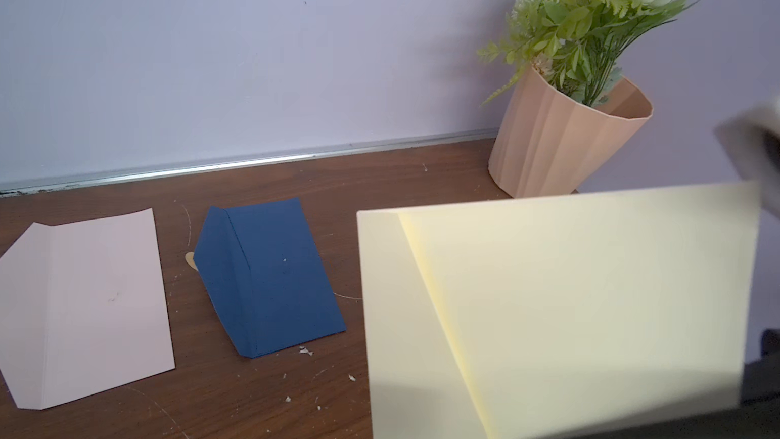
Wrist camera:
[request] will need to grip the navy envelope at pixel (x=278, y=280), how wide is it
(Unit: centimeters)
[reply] 14.5
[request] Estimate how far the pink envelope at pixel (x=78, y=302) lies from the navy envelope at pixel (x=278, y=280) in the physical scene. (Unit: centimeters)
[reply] 21.3
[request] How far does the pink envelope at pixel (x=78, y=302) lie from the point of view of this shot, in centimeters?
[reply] 37.2
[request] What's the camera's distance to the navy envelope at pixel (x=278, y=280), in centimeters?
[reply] 43.0
